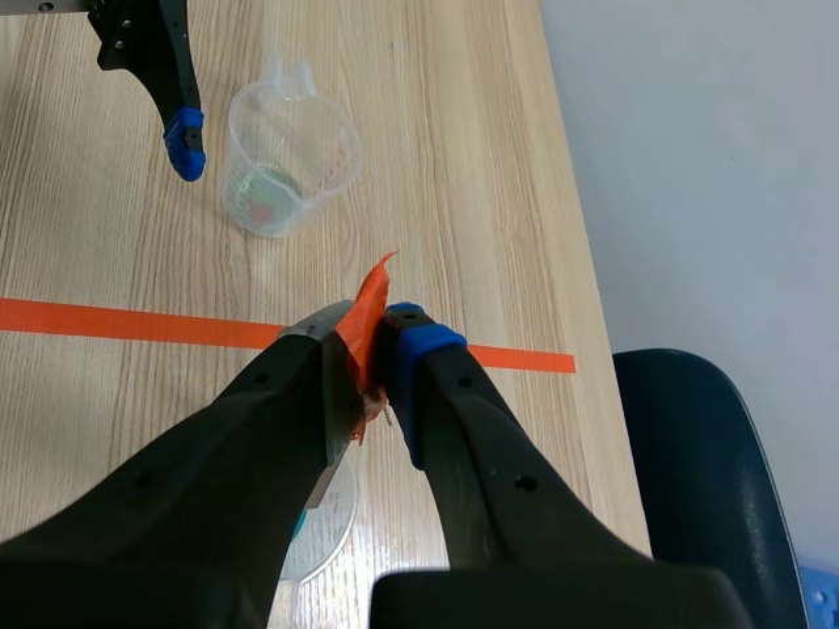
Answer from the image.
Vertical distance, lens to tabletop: 376 millimeters
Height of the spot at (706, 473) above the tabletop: 44 millimeters
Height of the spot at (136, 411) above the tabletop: 0 millimeters
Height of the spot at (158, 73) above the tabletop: 157 millimeters
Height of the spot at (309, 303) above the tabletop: 0 millimeters
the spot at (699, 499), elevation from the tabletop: 32 millimeters
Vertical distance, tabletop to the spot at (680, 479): 19 millimeters
